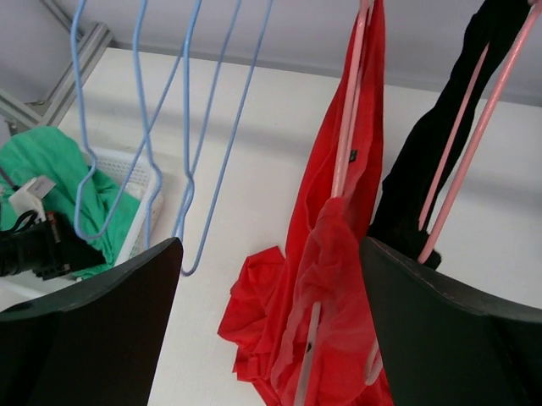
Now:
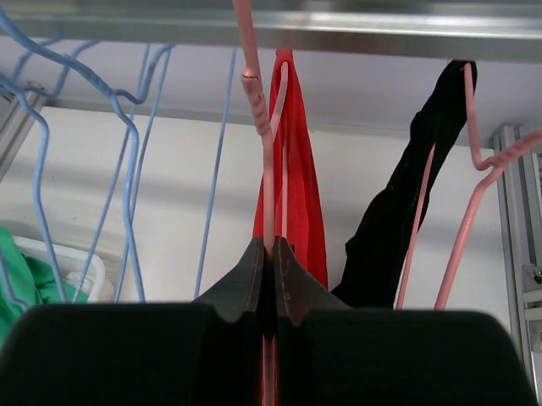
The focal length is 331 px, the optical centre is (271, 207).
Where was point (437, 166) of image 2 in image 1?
[487, 71]
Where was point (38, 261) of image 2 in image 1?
[97, 172]
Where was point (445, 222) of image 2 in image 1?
[486, 176]
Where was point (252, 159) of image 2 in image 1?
[298, 104]
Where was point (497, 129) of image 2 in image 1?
out of view
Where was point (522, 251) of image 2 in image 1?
out of view
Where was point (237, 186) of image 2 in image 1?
[281, 128]
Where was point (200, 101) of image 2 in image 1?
[253, 48]
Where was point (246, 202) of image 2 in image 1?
[288, 143]
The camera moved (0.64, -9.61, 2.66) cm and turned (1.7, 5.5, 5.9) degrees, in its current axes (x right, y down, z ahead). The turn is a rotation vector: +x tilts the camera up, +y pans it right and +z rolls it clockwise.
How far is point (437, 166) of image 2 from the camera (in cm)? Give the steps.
In image 1: (487, 71)
Lens distortion: small
Without the rotation = (487, 71) rotated by (-1.7, -5.5, -5.9) degrees = (429, 71)
Disparity in y = 71 - 166 = -95 px
Pixels from centre = 71 - 207 = -136 px
Depth = (focal length * move down - pixels from centre * move ahead) / disparity = (331 * (-9.61) - (-136) * 2.66) / (-95) = (-3180.91 - (-361.76)) / (-95) = -2819.15 / (-95) = 29.7 cm
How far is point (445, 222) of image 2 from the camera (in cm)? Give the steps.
In image 1: (486, 176)
Lens distortion: small
Without the rotation = (486, 176) rotated by (-1.7, -5.5, -5.9) degrees = (439, 168)
Disparity in y = 168 - 222 = -54 px
Pixels from centre = 168 - 207 = -39 px
Depth = (focal length * move down - pixels from centre * move ahead) / disparity = (331 * (-9.61) - (-39) * 2.66) / (-54) = (-3180.91 - (-103.74)) / (-54) = -3077.17 / (-54) = 57.0 cm
